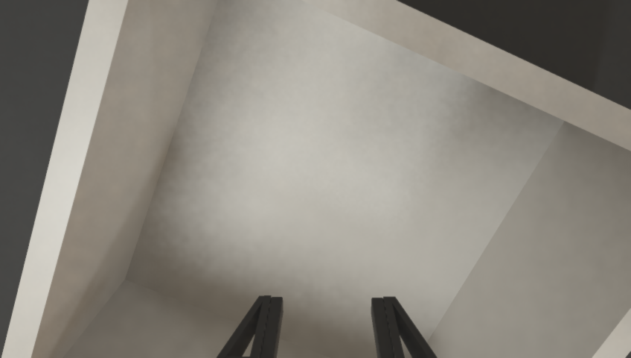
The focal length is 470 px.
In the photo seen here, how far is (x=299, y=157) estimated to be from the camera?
15.1cm

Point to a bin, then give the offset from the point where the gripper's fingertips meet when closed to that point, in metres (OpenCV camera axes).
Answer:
[323,188], offset (0.000, -0.023, 0.055)

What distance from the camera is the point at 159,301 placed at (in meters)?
0.166

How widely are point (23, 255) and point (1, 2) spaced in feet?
0.283

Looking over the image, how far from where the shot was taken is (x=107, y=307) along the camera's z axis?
154 mm

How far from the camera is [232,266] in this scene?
165 mm

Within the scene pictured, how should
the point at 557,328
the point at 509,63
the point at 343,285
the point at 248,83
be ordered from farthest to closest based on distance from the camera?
the point at 343,285
the point at 248,83
the point at 557,328
the point at 509,63

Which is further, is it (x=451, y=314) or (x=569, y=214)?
(x=451, y=314)

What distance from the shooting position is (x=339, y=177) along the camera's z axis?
15.3 centimetres

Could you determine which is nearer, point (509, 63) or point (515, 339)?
point (509, 63)

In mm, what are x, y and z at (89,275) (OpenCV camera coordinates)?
(-59, 25, 123)

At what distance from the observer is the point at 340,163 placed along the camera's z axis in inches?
5.96

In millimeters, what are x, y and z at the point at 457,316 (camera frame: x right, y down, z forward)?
(48, 46, 159)

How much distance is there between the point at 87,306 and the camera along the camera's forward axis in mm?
134

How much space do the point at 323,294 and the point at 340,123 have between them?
0.062 m

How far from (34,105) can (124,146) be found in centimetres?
6.6

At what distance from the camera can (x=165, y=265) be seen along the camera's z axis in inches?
6.54

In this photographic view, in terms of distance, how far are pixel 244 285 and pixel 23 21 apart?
4.30 inches
